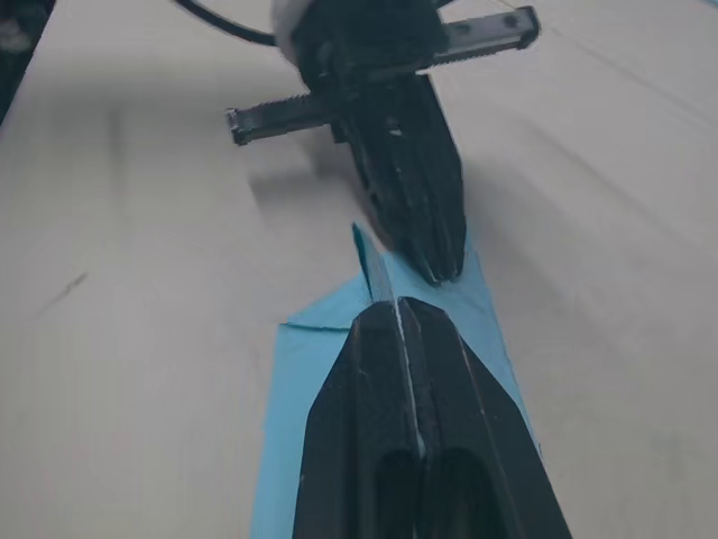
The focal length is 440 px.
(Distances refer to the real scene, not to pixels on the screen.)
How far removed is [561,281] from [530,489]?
120 mm

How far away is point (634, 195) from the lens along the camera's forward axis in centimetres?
20.1

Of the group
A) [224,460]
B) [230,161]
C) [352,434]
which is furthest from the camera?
[230,161]

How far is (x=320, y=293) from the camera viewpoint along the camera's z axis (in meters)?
0.14

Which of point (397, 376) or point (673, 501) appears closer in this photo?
point (397, 376)

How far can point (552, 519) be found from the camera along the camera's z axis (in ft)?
0.17

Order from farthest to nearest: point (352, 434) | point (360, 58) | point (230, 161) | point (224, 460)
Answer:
point (230, 161) → point (360, 58) → point (224, 460) → point (352, 434)

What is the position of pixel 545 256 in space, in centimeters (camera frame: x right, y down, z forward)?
(7.2, -0.4, 16.8)

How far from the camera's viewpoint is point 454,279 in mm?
153

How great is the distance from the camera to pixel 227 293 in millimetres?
144

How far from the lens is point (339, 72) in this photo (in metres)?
0.15

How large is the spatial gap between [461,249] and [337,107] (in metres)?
0.07

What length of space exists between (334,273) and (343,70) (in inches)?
2.68

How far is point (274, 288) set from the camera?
0.477ft

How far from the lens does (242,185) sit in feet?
0.59

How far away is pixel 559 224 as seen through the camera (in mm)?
182

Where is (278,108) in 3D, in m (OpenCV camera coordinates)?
(-0.031, -0.061, 0.169)

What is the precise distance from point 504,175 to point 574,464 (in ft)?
0.42

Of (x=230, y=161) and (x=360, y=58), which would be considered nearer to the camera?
(x=360, y=58)

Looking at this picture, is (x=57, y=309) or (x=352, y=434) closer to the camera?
(x=352, y=434)

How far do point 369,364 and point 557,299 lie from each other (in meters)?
0.11

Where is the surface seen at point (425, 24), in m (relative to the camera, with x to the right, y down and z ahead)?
(0.022, -0.079, 0.143)
